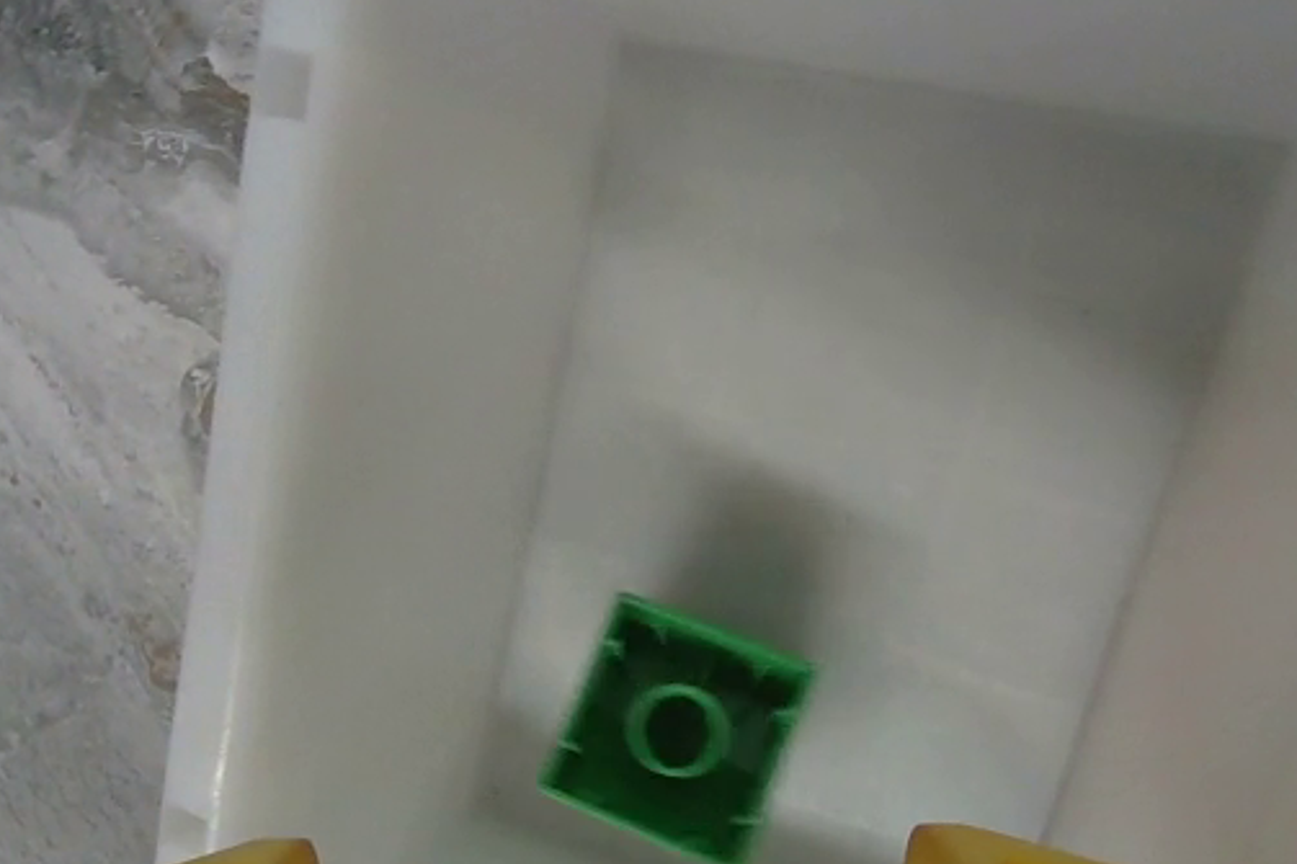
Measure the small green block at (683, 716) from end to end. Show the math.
True size ≈ 3.4 cm
Opposite edges: (639, 829), (718, 630)
Size in the image = √((718 - 639)² + (829 - 630)²) = 214 px
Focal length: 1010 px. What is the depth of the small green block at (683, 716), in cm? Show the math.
Depth = focal length · true size / size in the image = 1010 · 3.4 / 214 = 16.0 cm
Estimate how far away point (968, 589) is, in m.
0.162
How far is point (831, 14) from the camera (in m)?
0.124
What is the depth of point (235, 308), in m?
0.110
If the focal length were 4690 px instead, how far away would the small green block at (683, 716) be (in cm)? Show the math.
Depth = focal length · true size / size in the image = 4690 · 3.4 / 214 = 74.5 cm
